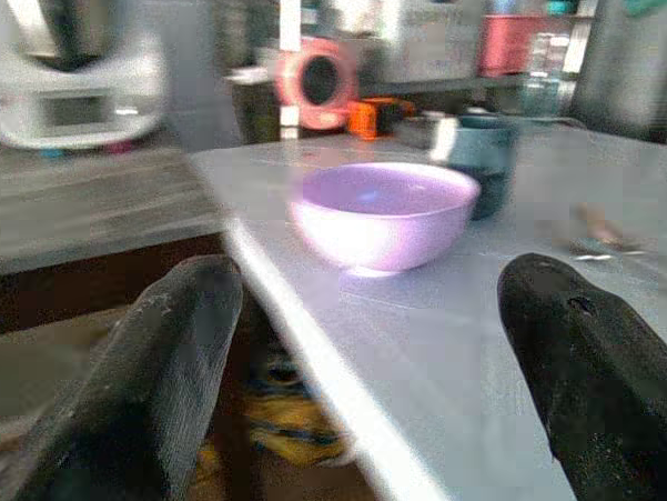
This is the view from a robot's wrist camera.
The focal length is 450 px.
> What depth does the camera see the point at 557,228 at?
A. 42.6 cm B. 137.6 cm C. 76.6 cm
A
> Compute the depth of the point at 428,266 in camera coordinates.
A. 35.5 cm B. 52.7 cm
A
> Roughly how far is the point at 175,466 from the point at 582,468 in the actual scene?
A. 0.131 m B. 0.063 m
B
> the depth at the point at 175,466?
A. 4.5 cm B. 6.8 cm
B
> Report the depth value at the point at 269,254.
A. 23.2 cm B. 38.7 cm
B
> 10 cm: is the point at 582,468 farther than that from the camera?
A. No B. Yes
A
